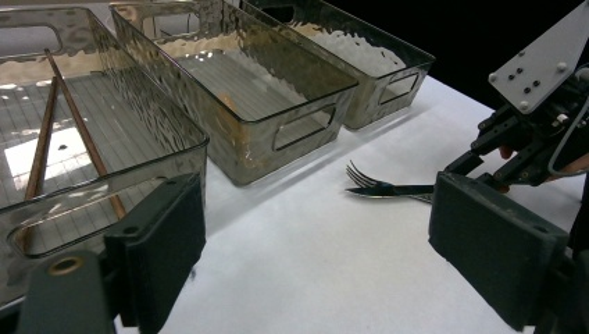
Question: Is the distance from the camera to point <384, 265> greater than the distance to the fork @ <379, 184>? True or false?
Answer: false

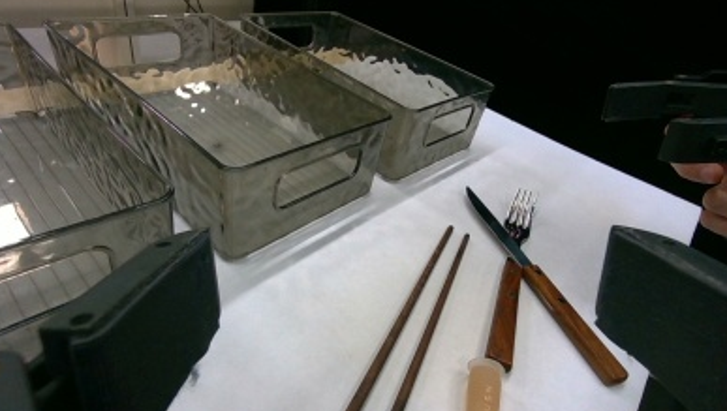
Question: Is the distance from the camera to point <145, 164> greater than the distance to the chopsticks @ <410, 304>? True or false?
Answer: false

